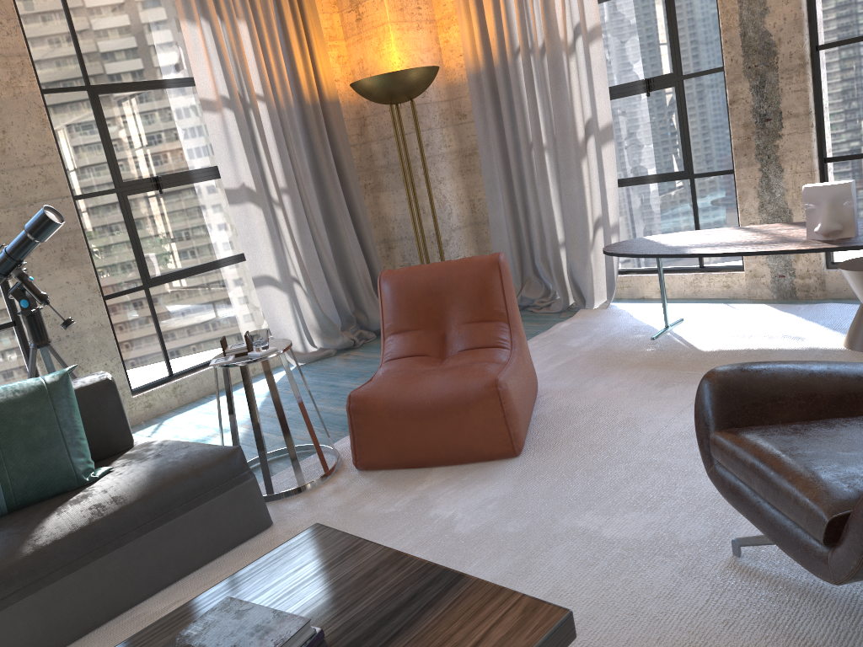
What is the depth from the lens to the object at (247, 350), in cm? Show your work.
Edges: (210, 365), (278, 346)
Real size across the view ≈ 31.0 cm
Size in pixels = √((278 - 210)² + (365 - 346)²) = 71 px
Focal length ≈ 750 px
Distance from the camera = focal length × real size / size in pixels = 750 × 31.0 / 71 = 327.5 cm
